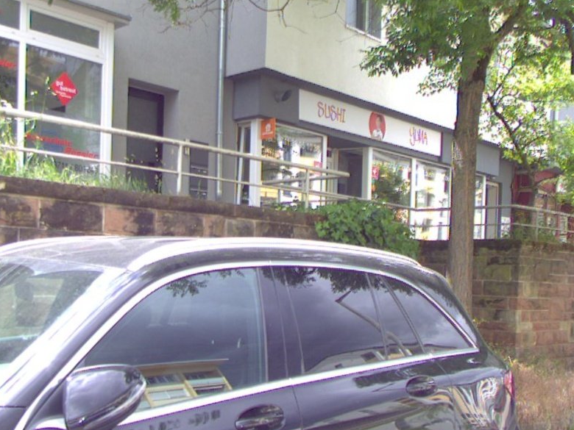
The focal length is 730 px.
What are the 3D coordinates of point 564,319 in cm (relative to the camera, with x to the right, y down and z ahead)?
(385, 145, 1085)

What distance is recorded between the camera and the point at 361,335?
318 centimetres

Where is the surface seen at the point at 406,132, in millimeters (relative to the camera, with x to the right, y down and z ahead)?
(2320, -1548, 15321)

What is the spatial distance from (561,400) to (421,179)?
10.6 metres

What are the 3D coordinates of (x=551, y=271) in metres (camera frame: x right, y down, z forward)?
(3.52, 0.77, 10.44)

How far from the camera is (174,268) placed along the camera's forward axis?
2.32 meters

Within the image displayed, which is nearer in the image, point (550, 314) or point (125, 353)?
point (125, 353)

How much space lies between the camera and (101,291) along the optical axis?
2.25 meters

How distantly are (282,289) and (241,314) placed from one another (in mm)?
177

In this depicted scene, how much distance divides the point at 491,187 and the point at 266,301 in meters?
18.5

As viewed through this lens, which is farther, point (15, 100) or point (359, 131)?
point (359, 131)

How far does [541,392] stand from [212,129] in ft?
21.9

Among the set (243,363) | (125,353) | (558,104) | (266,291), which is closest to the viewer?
(266,291)

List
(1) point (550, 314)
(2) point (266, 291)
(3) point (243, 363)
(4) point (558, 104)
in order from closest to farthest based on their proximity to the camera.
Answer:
(2) point (266, 291) → (3) point (243, 363) → (1) point (550, 314) → (4) point (558, 104)

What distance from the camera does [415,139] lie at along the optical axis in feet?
51.2

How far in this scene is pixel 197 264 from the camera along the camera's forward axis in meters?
2.50

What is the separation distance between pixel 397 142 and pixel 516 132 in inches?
126

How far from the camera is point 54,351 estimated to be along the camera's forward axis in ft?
11.3

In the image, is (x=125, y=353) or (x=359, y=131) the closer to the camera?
(x=125, y=353)

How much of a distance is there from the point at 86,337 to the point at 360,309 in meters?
1.39

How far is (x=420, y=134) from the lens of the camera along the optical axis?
51.6ft

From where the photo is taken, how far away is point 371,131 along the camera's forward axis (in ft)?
47.1

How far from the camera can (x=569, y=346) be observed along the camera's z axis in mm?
10922
